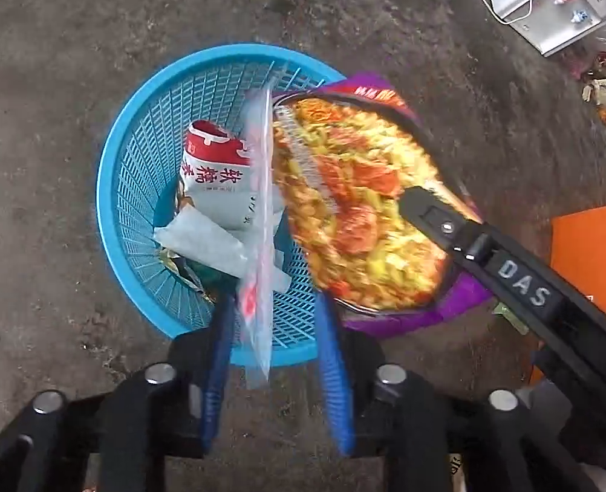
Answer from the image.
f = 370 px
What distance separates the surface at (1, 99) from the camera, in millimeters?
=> about 355 millimeters
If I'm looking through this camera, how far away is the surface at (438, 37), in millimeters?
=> about 679 millimeters
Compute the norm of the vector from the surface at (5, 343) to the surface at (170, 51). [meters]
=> about 0.460 meters
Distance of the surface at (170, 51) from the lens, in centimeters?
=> about 45.6 centimeters
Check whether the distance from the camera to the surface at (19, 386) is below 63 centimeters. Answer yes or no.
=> yes
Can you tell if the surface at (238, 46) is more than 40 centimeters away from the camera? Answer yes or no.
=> no
